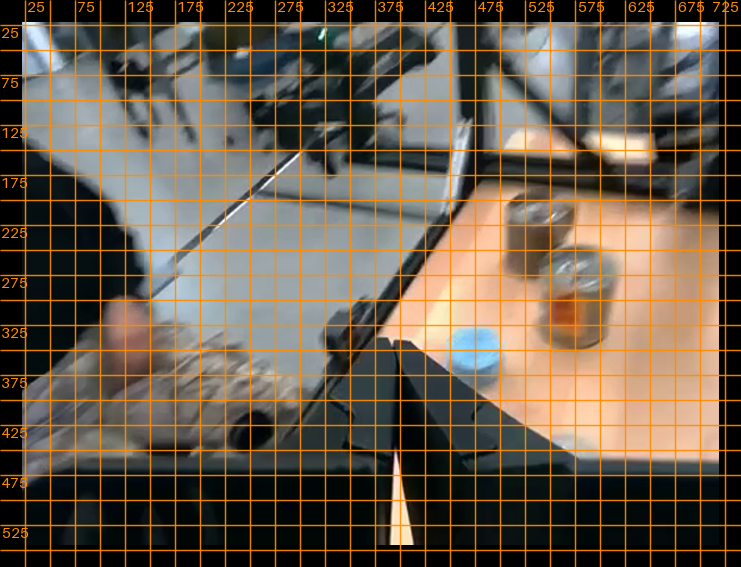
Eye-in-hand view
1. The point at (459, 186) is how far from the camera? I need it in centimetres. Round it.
~78cm
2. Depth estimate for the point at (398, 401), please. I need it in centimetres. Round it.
~9cm
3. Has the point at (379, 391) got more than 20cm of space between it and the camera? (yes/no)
No
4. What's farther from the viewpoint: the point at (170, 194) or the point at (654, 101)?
The point at (170, 194)
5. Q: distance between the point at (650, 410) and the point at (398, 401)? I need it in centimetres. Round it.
~48cm
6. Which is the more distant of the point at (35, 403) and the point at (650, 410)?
The point at (35, 403)
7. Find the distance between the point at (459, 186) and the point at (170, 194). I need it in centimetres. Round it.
~245cm
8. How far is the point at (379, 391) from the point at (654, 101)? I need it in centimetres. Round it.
~57cm
